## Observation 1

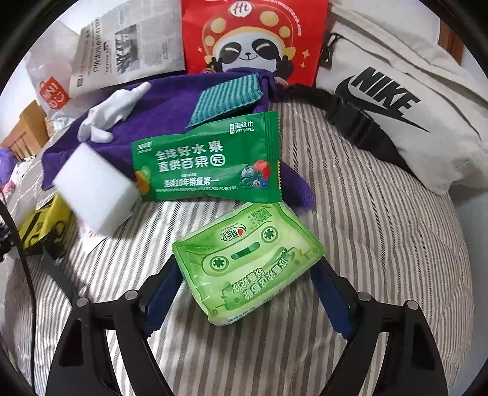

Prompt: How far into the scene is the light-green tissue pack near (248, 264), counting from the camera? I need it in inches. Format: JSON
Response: {"result_in": 3.7}

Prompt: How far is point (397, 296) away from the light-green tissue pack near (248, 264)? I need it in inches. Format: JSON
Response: {"result_in": 5.0}

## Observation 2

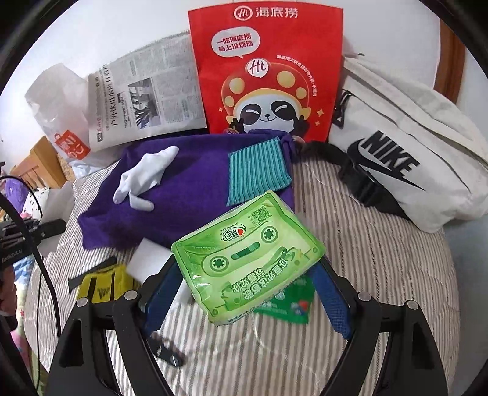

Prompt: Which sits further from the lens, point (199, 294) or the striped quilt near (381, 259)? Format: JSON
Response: {"result": "striped quilt near (381, 259)"}

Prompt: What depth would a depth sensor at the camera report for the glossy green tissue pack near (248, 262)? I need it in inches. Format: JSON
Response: {"result_in": 3.7}

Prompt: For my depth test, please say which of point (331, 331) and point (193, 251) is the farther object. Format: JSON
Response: {"result": "point (331, 331)"}

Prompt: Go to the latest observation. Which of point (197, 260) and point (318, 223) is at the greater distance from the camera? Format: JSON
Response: {"result": "point (318, 223)"}

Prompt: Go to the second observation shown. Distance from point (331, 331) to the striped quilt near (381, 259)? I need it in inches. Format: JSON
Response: {"result_in": 4.6}

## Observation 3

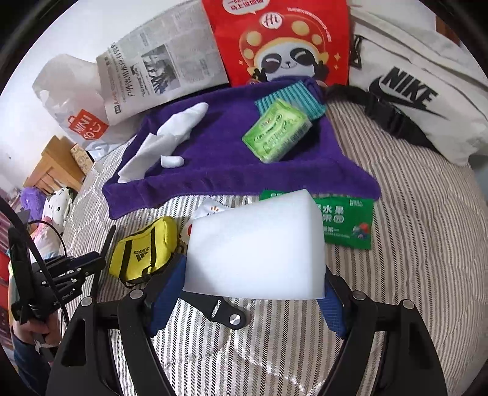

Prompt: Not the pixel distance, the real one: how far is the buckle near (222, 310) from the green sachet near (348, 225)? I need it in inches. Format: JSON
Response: {"result_in": 5.8}

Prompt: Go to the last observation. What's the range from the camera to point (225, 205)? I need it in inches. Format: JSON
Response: {"result_in": 8.5}

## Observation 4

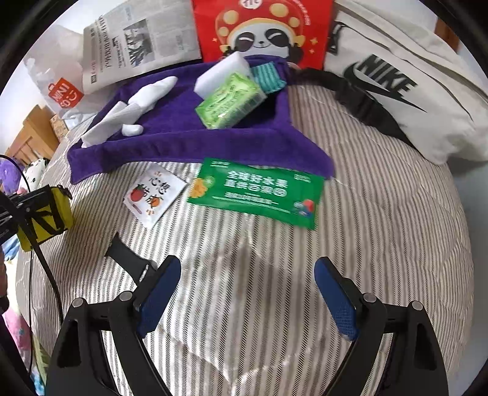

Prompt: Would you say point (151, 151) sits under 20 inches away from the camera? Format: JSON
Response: {"result": true}

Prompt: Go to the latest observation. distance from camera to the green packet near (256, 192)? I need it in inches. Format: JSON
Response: {"result_in": 6.8}

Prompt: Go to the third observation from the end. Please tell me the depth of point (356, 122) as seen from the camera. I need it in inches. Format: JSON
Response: {"result_in": 9.3}

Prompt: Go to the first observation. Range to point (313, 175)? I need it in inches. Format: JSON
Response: {"result_in": 6.7}

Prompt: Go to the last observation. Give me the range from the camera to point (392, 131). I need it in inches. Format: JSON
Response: {"result_in": 8.0}

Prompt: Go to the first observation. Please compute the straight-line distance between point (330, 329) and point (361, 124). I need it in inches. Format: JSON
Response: {"result_in": 8.6}

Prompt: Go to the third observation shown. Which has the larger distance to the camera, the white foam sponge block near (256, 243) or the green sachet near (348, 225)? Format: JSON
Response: {"result": "green sachet"}

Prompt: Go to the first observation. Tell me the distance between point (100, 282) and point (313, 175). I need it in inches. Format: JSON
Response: {"result_in": 8.4}

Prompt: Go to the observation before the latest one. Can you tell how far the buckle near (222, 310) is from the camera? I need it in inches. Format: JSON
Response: {"result_in": 6.2}

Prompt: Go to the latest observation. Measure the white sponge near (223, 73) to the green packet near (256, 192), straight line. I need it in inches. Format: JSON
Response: {"result_in": 7.0}

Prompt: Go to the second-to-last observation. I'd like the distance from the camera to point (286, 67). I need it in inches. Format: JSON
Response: {"result_in": 10.1}

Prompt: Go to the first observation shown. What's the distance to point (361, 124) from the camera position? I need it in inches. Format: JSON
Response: {"result_in": 7.2}

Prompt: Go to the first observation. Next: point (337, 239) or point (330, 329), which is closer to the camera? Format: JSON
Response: {"result": "point (330, 329)"}

